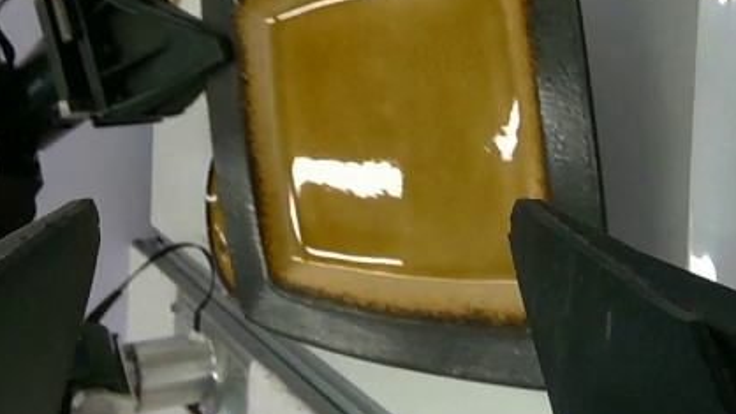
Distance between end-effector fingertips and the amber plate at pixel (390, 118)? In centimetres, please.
15.0 centimetres.

